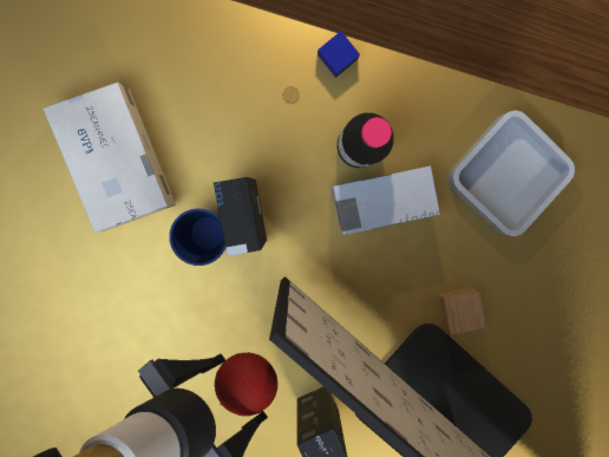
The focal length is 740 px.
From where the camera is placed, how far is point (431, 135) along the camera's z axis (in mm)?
1001

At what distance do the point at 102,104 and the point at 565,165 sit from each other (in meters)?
0.606

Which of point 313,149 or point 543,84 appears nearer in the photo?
point 313,149

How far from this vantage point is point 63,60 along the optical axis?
0.992 metres

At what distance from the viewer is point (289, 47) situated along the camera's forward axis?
0.993 metres

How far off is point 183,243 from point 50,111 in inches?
8.75

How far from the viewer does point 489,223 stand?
1.006 m

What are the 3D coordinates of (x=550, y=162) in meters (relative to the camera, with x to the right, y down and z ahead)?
(0.343, -0.093, 1.001)

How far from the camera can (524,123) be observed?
973 mm

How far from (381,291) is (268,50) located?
0.357m

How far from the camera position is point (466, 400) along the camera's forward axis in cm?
100.9

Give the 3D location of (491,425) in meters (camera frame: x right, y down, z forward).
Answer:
(0.264, 0.279, 1.011)

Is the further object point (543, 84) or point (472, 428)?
point (543, 84)

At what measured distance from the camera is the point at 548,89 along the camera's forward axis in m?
1.807

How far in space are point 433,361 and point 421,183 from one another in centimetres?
25.7

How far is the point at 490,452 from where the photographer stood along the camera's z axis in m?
1.013
